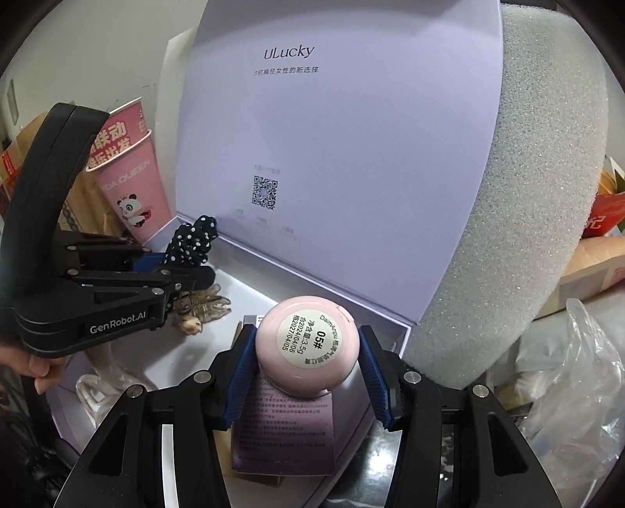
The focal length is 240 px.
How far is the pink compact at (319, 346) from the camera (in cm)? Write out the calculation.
Physical size ≈ 4.7 cm
Edges: (256, 346), (359, 346)
Size in pixels = 359 - 256 = 103 px
Distance from the camera = focal length · physical size / size in pixels = 240 · 4.7 / 103 = 11.0 cm
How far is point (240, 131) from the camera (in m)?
0.134
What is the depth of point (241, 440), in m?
0.091
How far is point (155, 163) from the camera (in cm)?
20.8
